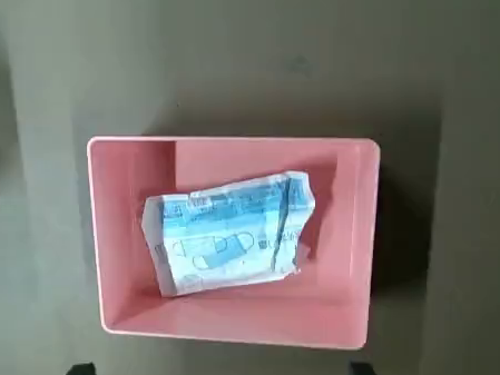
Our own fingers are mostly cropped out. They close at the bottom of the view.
Along the approach direction, how far is the wrapped new mask past the fingertips? Reply in plain English.
Answer: The forward distance from the fingertips along the approach axis to the wrapped new mask is 415 millimetres.
